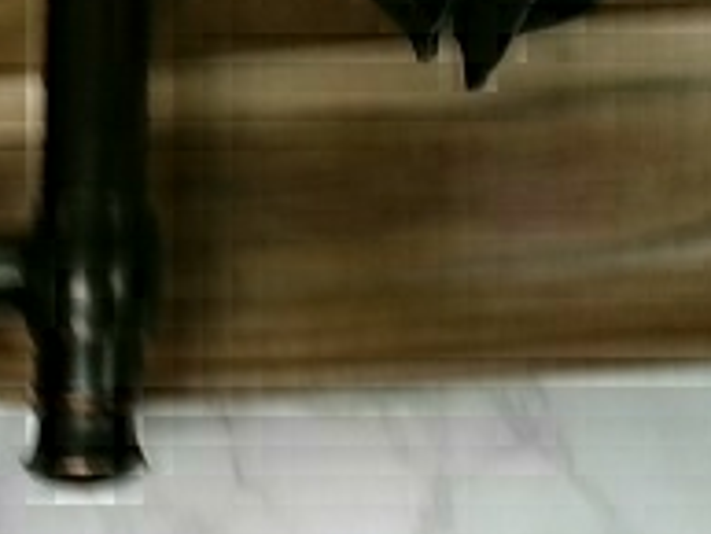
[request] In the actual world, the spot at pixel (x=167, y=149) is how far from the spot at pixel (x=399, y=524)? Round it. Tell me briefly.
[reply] approx 5 in
